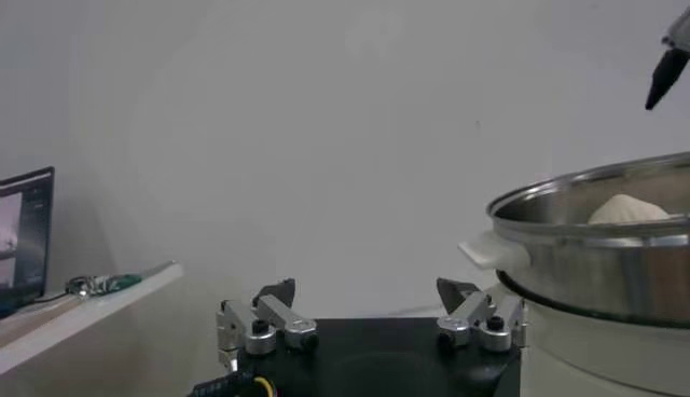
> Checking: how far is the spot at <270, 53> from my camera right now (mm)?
684 millimetres
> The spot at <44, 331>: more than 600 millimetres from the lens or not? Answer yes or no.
No
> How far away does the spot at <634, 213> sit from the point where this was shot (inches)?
14.4 inches
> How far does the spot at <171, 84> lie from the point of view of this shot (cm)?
72.4 centimetres
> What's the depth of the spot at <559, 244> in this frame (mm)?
272 millimetres
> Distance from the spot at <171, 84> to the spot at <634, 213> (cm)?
79.1 centimetres
